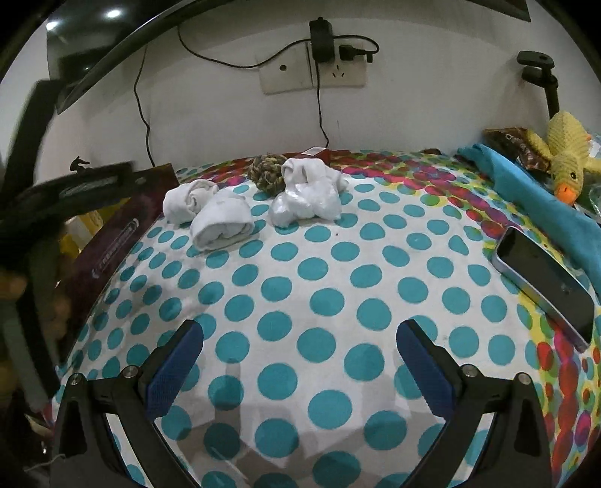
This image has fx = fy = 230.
(1) Give me the depth of the surface at 347,107.
Solution: 319 millimeters from the camera.
(2) What depth would a depth sensor at the camera report for the surface at 194,248?
Solution: Its depth is about 230 millimeters.
(3) In this picture, how far from the camera is the surface at 270,203?
Solution: It's roughly 268 millimeters from the lens.
(4) Which is closer: the surface at 245,326, the surface at 208,141?
Solution: That's the surface at 245,326.
(5) How far are the surface at 245,326 and the surface at 347,107 from each other?
Solution: Approximately 356 millimeters.
(6) Report the depth value at the surface at 426,409.
Solution: Around 95 millimeters.
(7) camera to the surface at 338,388 distance pls
Solution: It's about 116 millimeters away.
(8) The surface at 338,388 to the surface at 194,248, how far?
Solution: My estimate is 195 millimeters.
